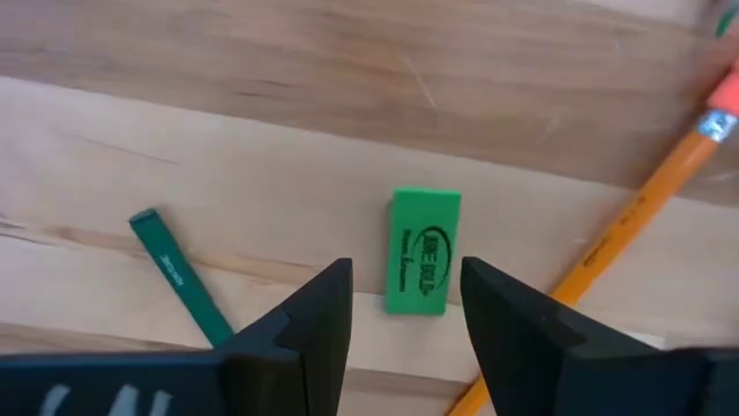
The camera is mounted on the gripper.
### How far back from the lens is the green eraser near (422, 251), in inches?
4.5

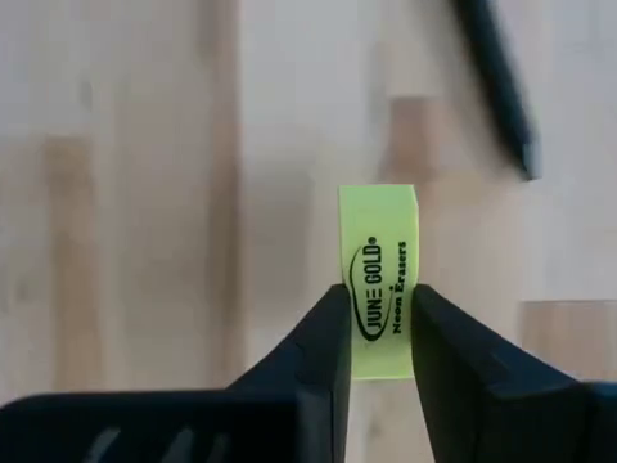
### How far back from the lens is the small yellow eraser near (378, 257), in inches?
3.9

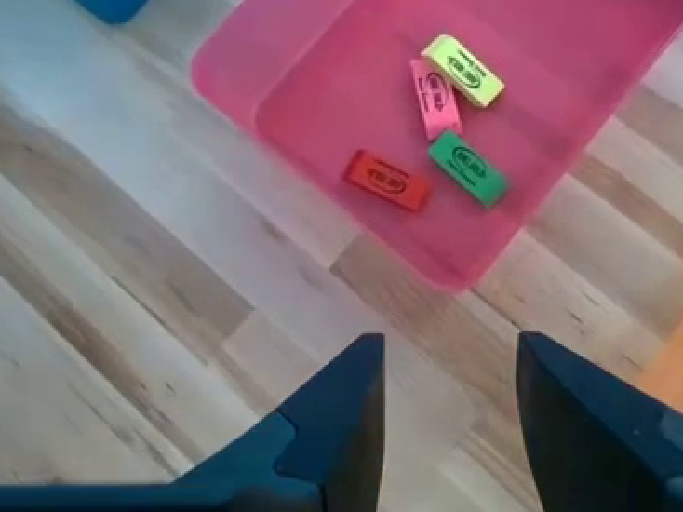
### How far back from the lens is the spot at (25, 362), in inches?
14.7

